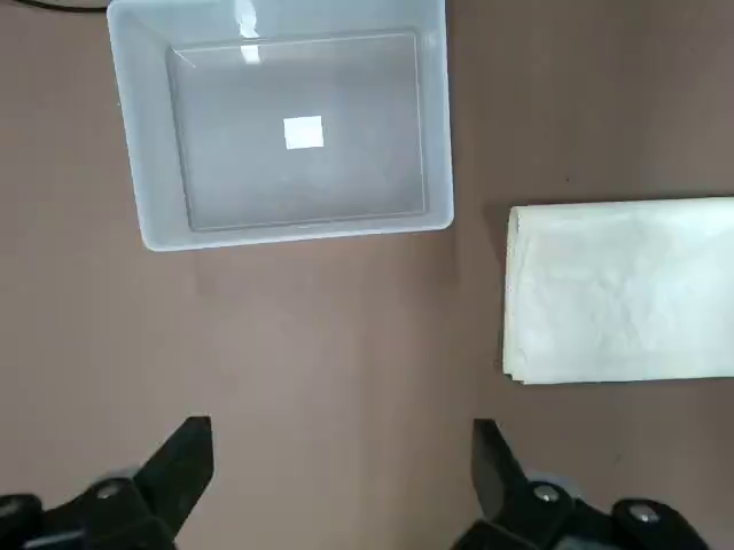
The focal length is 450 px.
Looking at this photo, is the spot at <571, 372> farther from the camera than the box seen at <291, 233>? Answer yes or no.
Yes
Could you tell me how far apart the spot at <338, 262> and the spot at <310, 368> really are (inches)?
5.7
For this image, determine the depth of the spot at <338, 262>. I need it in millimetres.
563
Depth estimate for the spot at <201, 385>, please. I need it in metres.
0.583
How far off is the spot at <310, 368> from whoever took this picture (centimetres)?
58.2
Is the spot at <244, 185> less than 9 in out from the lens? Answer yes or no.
No
